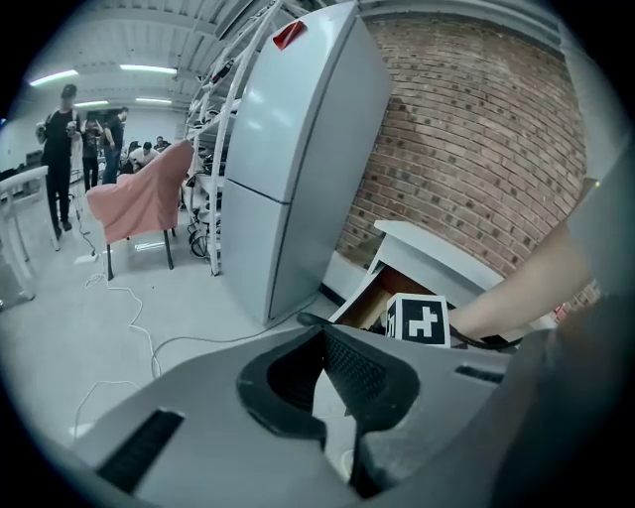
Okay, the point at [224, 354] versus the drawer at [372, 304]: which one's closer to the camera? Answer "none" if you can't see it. The point at [224, 354] is closest.
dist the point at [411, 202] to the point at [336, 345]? I get 87.6 centimeters.
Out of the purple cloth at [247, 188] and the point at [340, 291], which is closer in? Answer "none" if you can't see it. none
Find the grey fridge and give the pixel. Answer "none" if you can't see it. [288, 170]
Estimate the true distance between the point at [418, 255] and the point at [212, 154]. Approximately 161.4 centimeters.
